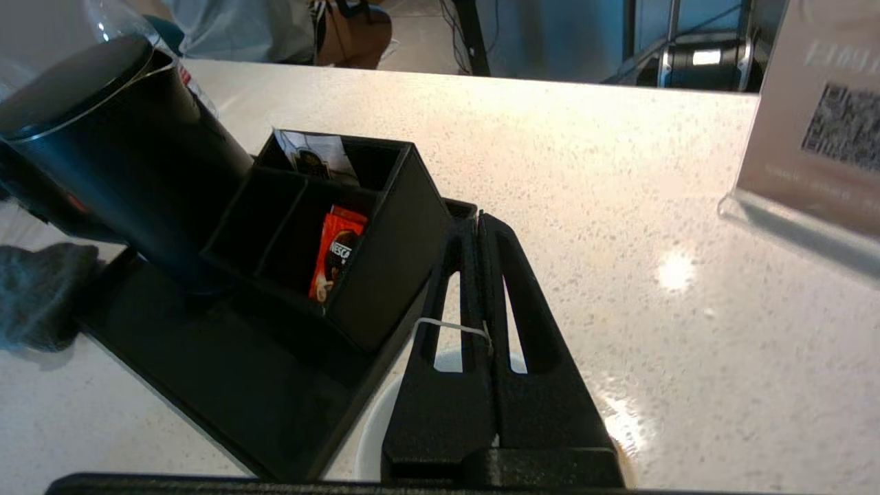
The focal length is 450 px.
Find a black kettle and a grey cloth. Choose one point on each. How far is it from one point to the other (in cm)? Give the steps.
Black kettle: at (126, 166), depth ≈ 31.0 cm
Grey cloth: at (236, 29), depth ≈ 102.5 cm
Difference across the image ≈ 52.3 cm
Depth difference = 102.5 - 31.0 = 71.5 cm
Total distance = √(difference across the image² + depth difference²) = √(52.3² + 71.5²) = 88.6 cm
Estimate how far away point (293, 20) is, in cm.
114.5
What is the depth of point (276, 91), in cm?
64.5
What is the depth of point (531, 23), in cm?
157.2
